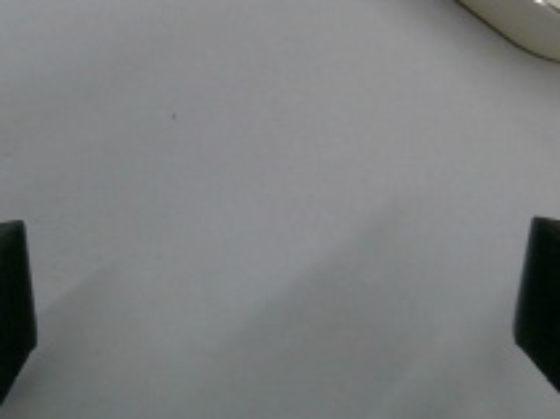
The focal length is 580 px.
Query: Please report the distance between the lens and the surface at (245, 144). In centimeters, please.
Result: I'd estimate 14 cm.
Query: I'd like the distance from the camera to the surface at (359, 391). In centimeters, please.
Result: Depth: 11 cm.
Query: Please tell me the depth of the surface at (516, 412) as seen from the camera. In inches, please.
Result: 5 in, roughly.
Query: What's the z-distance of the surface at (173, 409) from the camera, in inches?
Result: About 4 in.
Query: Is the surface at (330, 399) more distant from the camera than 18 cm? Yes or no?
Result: no
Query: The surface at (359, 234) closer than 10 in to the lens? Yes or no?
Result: yes
